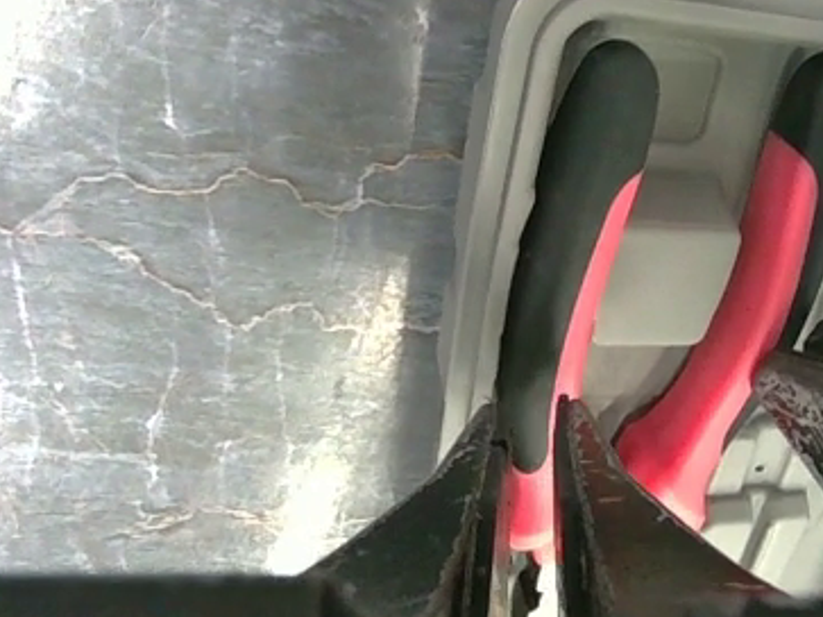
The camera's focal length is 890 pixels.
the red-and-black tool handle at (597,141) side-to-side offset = right: 0.01 m
